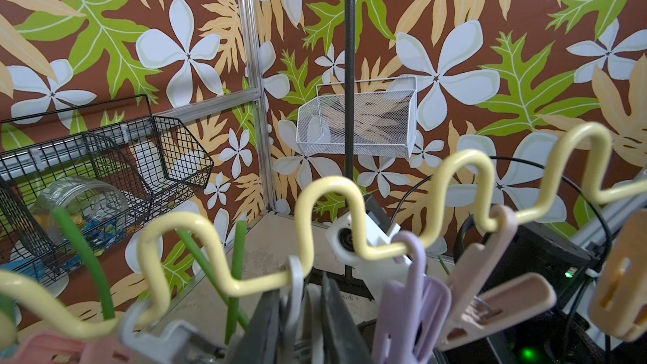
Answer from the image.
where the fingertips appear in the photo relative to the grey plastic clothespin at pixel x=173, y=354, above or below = above
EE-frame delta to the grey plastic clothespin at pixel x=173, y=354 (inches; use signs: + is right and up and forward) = -1.8, -0.5, -0.5
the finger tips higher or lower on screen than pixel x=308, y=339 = higher
